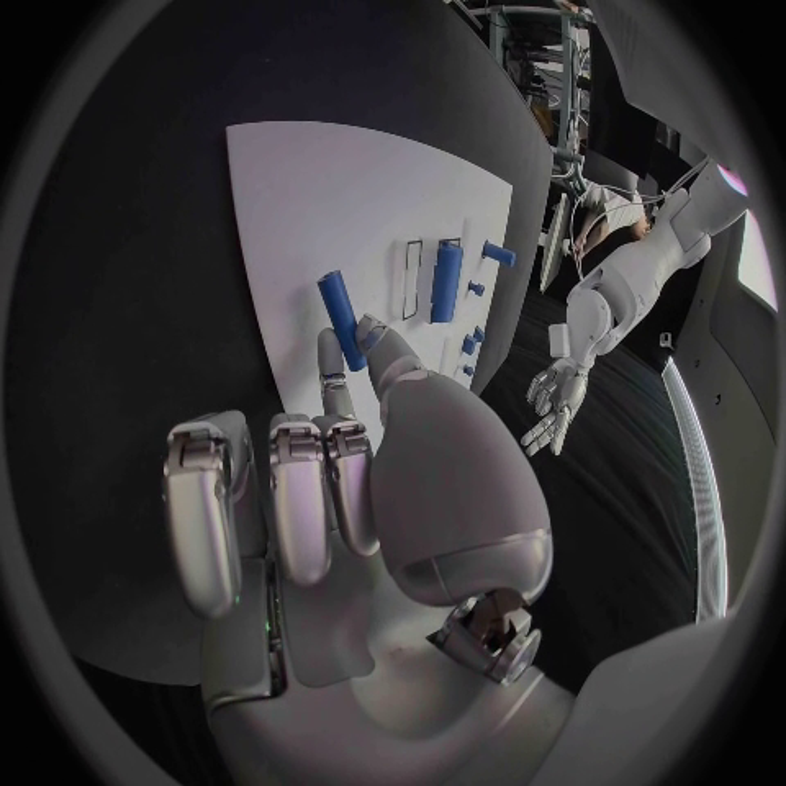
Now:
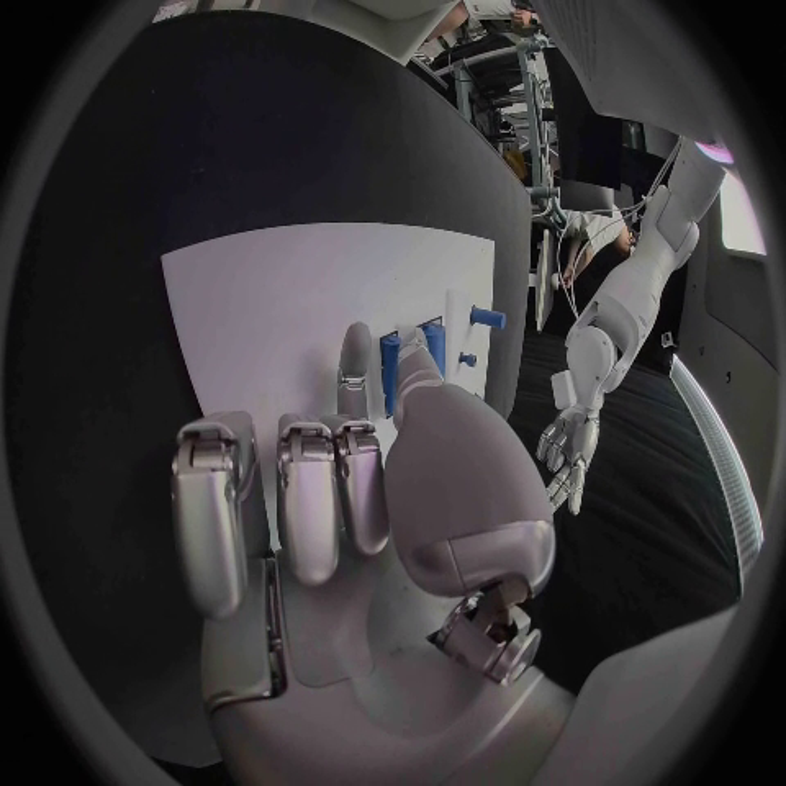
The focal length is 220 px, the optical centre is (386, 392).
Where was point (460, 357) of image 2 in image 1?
[470, 285]
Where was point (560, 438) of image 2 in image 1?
[551, 385]
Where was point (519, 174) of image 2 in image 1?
[545, 131]
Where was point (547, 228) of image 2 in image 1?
[565, 192]
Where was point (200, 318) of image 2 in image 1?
[253, 189]
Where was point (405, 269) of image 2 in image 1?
[432, 188]
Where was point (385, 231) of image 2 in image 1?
[419, 150]
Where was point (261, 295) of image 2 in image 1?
[310, 179]
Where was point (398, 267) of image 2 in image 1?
[427, 185]
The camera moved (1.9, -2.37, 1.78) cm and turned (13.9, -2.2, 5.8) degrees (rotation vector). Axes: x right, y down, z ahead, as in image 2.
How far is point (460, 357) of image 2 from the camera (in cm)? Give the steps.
In image 1: (470, 285)
Lens distortion: too large to triangulate
Depth ≈ 26.5 cm
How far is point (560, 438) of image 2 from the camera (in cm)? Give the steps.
In image 1: (551, 385)
Lens distortion: too large to triangulate
Depth ≈ 31.9 cm
